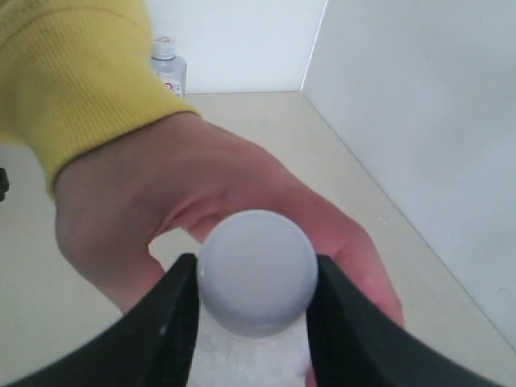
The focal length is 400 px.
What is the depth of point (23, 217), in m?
0.543
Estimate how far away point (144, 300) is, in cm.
8.9
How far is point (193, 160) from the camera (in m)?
0.143
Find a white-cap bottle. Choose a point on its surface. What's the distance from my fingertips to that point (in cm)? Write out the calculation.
Where the fingertips would meet: pixel (255, 283), depth ≈ 12.0 cm
White-cap bottle: pixel (256, 266), depth ≈ 10.2 cm
Ahead = object depth − fingertip depth = 10.2 − 12.0 = -1.8 cm
Right of the fingertips ≈ 0.1 cm
Down from the fingertips ≈ -0.9 cm
Total distance = √(ahead² + right² + down²) = √((-1.8)² + 0.1² + (-0.9)²) = 2.0 cm
